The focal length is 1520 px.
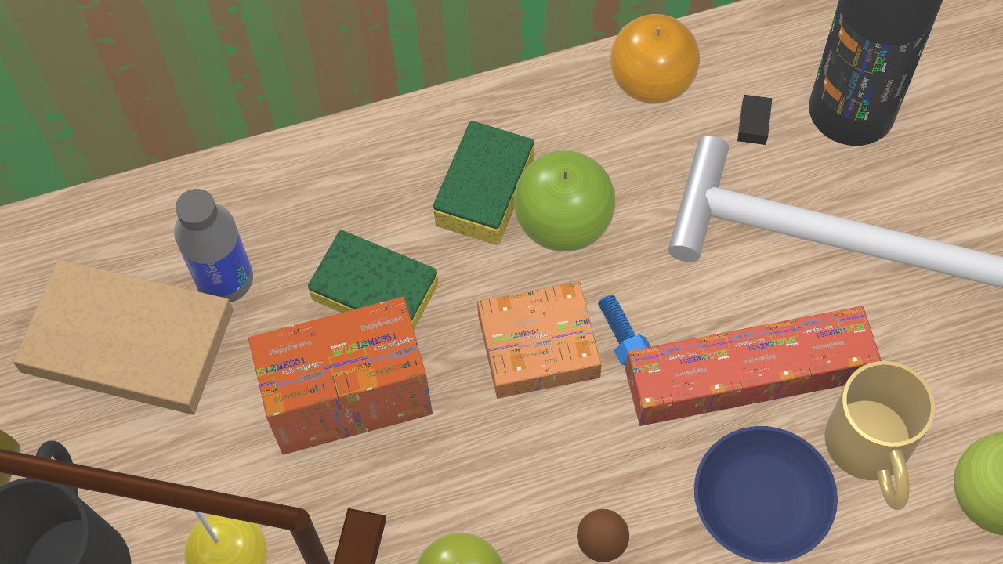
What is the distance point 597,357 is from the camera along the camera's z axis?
3.952ft

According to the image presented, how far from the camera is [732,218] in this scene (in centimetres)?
127.3

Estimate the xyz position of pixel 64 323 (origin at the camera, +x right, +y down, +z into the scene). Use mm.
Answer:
(-354, 33, 1232)

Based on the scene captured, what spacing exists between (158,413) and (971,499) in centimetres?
63.3

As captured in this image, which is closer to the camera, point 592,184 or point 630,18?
point 592,184

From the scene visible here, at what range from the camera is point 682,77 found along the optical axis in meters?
1.29

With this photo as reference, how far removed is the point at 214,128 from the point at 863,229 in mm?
750

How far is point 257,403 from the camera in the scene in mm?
1223

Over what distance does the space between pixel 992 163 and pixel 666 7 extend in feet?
1.74

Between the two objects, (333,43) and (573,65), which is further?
(333,43)

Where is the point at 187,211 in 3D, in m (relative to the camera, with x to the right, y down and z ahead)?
(-0.240, -0.054, 1.160)

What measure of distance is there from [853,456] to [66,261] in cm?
65.4

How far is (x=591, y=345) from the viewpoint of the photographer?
1210 millimetres

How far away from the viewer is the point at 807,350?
1192 mm

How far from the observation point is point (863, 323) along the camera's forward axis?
1201 millimetres

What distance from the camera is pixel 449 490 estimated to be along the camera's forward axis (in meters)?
1.19

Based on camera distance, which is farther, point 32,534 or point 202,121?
point 202,121
